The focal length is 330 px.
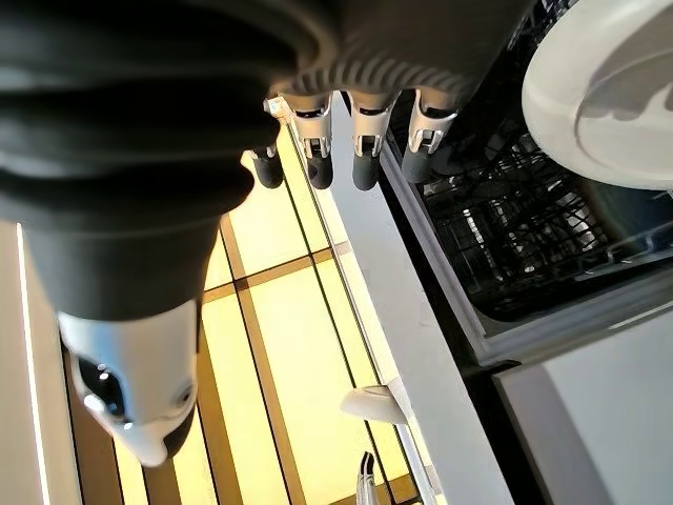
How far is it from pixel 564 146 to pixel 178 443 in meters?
0.289

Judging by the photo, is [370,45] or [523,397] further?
[523,397]

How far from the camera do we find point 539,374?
0.754 feet

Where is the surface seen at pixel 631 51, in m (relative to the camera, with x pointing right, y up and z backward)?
(0.157, 0.110, -0.165)

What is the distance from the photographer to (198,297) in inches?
2.86

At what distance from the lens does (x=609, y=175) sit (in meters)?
0.246

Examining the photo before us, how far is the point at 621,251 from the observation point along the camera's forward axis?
0.229 meters

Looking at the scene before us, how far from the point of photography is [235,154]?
6.2cm

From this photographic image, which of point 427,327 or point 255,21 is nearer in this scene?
point 255,21

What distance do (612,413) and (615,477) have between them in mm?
40

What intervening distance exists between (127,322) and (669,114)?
281 millimetres

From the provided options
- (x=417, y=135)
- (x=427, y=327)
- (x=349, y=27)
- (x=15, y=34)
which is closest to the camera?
(x=15, y=34)

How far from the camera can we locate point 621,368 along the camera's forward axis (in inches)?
8.90

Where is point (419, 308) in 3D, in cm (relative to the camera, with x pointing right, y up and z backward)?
(6.3, -2.6, -21.2)

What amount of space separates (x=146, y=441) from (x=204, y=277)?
1.72 inches

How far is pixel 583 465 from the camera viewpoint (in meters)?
0.220

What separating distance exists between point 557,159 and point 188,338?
0.291m

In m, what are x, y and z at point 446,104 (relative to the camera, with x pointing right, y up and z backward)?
(0.039, 0.051, -0.104)

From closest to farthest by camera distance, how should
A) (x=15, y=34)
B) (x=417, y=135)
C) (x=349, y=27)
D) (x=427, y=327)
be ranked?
1. (x=15, y=34)
2. (x=349, y=27)
3. (x=417, y=135)
4. (x=427, y=327)

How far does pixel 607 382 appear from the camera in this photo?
0.226 metres

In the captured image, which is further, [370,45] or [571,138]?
[571,138]

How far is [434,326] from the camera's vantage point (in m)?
0.211
